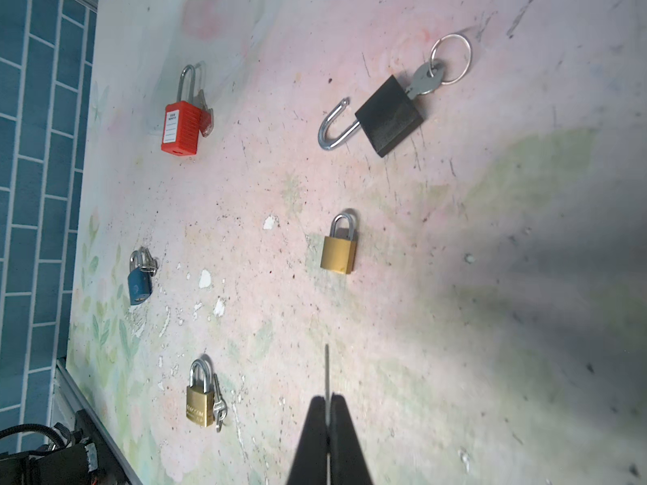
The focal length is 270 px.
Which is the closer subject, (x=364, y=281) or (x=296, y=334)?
(x=364, y=281)

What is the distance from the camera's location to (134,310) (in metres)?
0.36

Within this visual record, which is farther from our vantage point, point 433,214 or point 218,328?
point 218,328

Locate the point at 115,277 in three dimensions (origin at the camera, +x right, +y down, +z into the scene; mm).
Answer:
(-316, 51, 416)

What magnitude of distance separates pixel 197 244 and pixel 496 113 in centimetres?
26.7

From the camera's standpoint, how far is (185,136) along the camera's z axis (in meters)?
0.28

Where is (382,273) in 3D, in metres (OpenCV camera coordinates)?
(0.035, 0.017, 0.160)

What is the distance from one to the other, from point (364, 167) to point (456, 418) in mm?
137

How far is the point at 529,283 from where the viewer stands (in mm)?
118

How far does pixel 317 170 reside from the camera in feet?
0.64

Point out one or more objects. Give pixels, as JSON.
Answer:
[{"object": "wire ring", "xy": [468, 63]}, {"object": "thin grey metal strip", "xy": [327, 364]}]

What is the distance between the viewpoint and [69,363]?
0.54 m

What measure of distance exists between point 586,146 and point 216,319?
0.887 ft

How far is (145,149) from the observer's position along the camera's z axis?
0.38 meters

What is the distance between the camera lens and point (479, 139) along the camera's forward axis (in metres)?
0.14

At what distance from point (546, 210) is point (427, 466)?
0.424 feet

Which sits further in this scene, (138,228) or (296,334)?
(138,228)

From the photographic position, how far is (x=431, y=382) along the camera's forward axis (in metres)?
0.14
